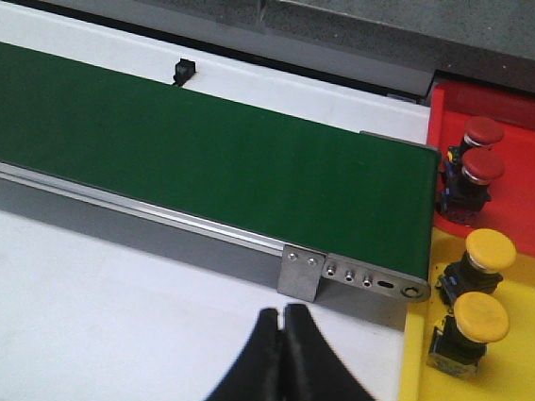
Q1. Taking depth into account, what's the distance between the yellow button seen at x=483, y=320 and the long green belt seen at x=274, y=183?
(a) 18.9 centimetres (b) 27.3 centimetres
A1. (a) 18.9 centimetres

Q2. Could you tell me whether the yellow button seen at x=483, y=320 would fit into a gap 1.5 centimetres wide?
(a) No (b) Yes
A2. (a) No

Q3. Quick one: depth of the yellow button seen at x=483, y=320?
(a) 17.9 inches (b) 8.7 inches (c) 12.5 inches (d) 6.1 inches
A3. (c) 12.5 inches

